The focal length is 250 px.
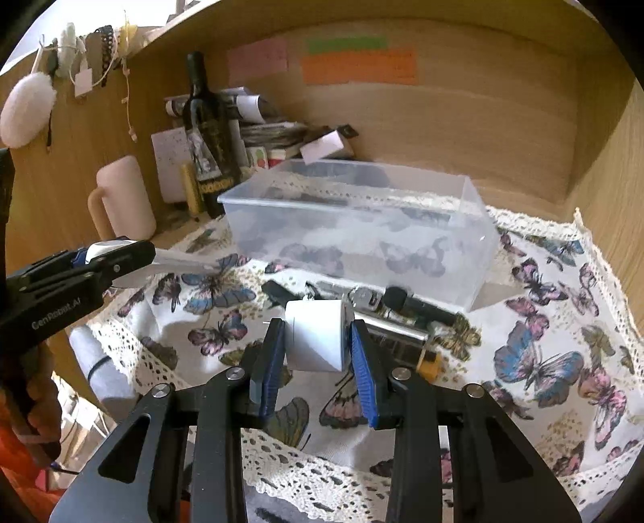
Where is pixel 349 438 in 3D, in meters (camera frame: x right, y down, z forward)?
(0.020, 0.099, 0.118)

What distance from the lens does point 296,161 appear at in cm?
33.7

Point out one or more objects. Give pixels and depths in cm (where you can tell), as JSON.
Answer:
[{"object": "metal tube", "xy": [396, 328], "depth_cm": 17.3}, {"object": "black clip microphone", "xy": [419, 307], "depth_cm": 18.0}, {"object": "clear plastic bin", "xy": [362, 225]}, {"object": "white plug-like block", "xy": [317, 336], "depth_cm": 11.0}]

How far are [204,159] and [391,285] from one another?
0.317 metres

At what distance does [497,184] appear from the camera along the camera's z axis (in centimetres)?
33.6

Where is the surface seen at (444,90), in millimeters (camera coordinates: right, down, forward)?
(209, -287, 289)

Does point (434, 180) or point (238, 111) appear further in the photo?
point (238, 111)

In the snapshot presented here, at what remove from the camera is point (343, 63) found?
0.324 metres

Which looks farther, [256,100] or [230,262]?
[256,100]

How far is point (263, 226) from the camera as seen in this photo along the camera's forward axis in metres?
0.232

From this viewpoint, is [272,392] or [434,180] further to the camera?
[434,180]

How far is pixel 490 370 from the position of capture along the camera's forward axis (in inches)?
5.44

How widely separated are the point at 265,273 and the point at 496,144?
16.48 inches

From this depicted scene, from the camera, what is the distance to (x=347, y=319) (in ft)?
0.388

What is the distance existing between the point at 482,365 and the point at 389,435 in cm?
8.8

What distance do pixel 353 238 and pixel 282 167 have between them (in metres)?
0.187

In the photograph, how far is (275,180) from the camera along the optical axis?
12.55 inches

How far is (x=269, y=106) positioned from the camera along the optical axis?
37.7 centimetres
